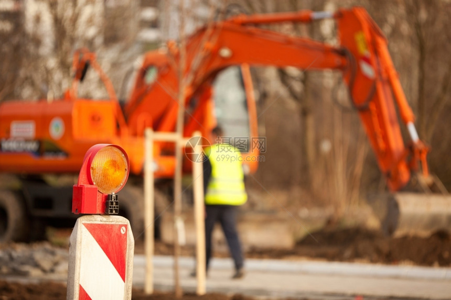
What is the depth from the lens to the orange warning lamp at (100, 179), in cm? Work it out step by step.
Opposite edges: (111, 144), (91, 214)
Physical span across the line of sight ≈ 33.7 cm
Span in the image = √((111 - 91)² + (214 - 144)²) = 73 px
Focal length ≈ 1440 px
Depth = focal length · physical span / span in the image = 1440 · 33.7 / 73 = 664.8 cm
